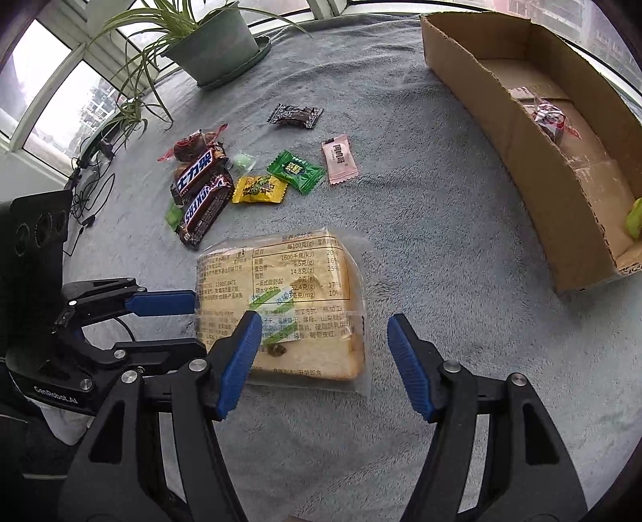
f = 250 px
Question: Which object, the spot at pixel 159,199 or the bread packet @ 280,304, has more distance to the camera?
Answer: The spot at pixel 159,199, it's more distant.

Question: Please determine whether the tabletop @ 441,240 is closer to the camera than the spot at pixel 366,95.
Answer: Yes

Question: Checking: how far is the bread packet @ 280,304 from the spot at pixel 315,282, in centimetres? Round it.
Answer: Around 2 centimetres.

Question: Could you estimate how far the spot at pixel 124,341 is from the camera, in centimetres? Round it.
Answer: It's 22 centimetres away.

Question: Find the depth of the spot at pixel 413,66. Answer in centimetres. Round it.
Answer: I'd say 19 centimetres.

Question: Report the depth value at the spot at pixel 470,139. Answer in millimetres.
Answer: Depth: 150 millimetres.

